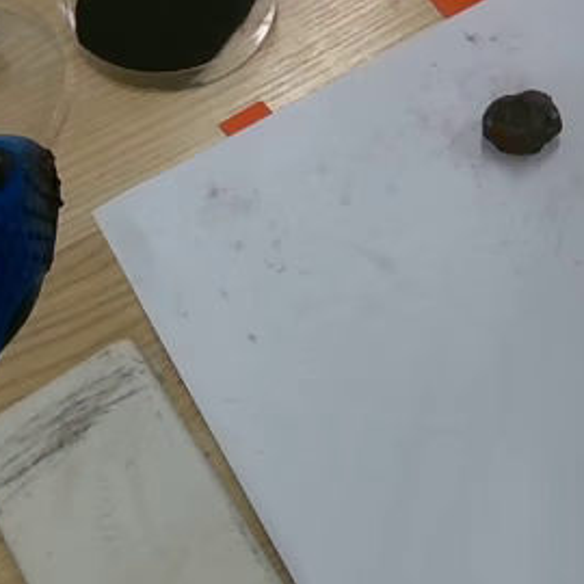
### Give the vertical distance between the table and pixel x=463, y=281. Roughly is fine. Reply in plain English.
It's 0 cm up.

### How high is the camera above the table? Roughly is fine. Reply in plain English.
The camera is at 29 cm.

